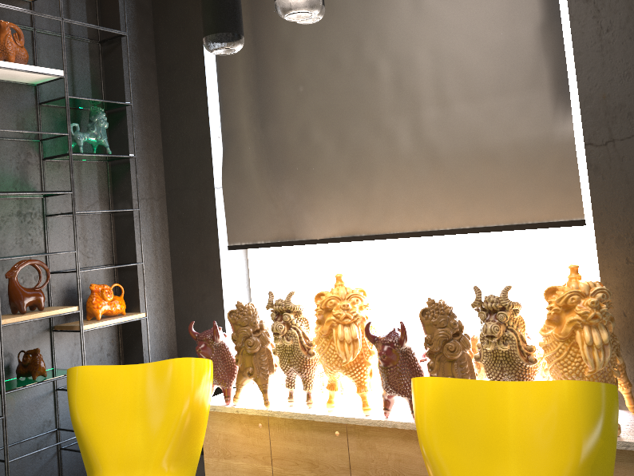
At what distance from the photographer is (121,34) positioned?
4445mm

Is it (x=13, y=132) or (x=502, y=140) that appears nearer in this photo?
(x=502, y=140)

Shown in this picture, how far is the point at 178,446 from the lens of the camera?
122 inches

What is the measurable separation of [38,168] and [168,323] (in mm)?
1314

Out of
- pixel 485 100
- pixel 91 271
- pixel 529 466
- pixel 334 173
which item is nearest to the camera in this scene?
pixel 529 466

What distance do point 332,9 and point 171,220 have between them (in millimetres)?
1789

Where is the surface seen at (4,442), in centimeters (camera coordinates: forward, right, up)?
(364, -156, -101)

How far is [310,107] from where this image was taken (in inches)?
161

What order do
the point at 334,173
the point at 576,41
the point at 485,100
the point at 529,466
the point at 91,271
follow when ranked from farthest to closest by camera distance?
the point at 91,271 → the point at 334,173 → the point at 485,100 → the point at 576,41 → the point at 529,466

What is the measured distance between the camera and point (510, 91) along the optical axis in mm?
3450

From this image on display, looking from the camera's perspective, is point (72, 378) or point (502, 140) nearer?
point (72, 378)

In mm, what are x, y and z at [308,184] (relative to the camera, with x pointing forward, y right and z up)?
(4093, -49, 309)

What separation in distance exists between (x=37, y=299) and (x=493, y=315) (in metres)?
2.45

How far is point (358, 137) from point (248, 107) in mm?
824

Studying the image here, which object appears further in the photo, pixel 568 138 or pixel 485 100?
pixel 485 100

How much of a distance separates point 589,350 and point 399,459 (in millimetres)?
1032

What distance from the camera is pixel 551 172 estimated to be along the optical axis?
133 inches

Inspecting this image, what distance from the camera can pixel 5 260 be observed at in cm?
396

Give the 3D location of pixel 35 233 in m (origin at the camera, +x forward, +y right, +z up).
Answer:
(4.13, -1.64, 0.03)

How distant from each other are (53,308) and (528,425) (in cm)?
279

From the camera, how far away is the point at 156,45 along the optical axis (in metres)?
4.74

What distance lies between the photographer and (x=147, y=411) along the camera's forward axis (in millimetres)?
3150

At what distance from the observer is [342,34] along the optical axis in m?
3.94
